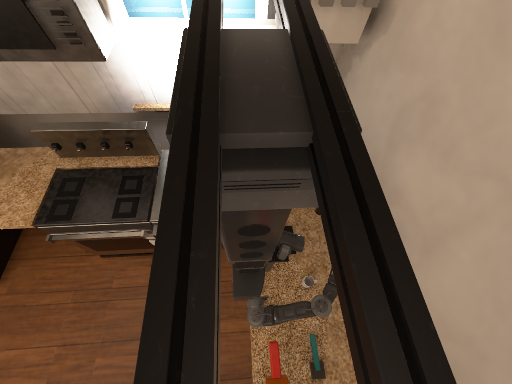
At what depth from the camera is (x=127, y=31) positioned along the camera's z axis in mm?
1705

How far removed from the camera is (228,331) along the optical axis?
223.1 cm

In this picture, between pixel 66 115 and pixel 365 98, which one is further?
pixel 66 115

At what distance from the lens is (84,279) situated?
94.80 inches

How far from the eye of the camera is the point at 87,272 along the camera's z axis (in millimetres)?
2443

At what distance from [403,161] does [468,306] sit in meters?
0.779

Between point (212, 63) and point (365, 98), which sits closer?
point (212, 63)

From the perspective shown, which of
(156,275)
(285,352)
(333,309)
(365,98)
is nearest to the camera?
(156,275)

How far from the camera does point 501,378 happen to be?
882 mm

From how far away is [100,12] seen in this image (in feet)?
4.440

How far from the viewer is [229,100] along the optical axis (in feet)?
0.819

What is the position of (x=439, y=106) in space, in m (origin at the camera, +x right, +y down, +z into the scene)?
(0.893, -0.416, 1.109)

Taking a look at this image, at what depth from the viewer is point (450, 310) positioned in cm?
109.1

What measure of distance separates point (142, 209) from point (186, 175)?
1.831 meters

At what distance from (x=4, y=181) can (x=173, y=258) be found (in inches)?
104.04

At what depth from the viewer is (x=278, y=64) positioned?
28.6cm

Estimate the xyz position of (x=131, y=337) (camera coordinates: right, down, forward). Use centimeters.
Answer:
(-118.8, 138.8, 217.6)

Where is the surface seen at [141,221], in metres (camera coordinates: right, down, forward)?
(-0.889, 0.229, 1.772)

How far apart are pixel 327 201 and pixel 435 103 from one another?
1323 millimetres

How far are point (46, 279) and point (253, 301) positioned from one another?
8.304 feet

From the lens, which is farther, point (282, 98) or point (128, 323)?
point (128, 323)

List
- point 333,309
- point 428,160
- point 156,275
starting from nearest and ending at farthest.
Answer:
point 156,275 → point 428,160 → point 333,309

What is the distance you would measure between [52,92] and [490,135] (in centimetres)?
311.4
